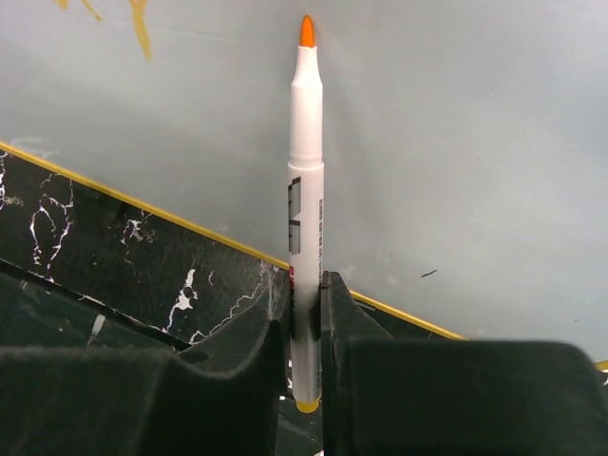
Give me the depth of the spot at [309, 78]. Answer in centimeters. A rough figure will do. The spot at [309, 78] lies at roughly 11 centimeters from the camera.
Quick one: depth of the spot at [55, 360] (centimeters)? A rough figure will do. The spot at [55, 360] appears at a camera distance of 3 centimeters.
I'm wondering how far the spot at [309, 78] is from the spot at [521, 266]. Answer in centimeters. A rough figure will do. The distance separating the spot at [521, 266] and the spot at [309, 78] is roughly 11 centimeters.
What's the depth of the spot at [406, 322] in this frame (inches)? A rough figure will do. The range from the camera to the spot at [406, 322] is 10 inches.
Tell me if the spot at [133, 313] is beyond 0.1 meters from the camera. Yes.
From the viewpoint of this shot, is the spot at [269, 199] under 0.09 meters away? No.
